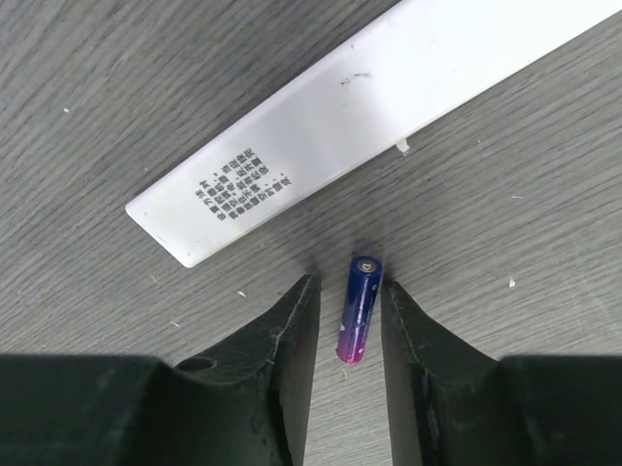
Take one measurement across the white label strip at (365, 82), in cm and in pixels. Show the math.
Actual size: about 2.8 cm
Endpoints: (342, 44), (400, 140)
Apparent size = sqrt((400 - 342)^2 + (140 - 44)^2) = 112 px
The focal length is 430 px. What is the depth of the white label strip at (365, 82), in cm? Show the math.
Distance = focal length * actual size / apparent size = 430 * 2.8 / 112 = 10.8 cm
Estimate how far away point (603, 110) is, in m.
0.111
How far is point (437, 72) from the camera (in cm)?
10.5
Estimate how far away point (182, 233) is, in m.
0.137
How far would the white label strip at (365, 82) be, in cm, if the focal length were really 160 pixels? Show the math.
Distance = focal length * actual size / apparent size = 160 * 2.8 / 112 = 4.0 cm
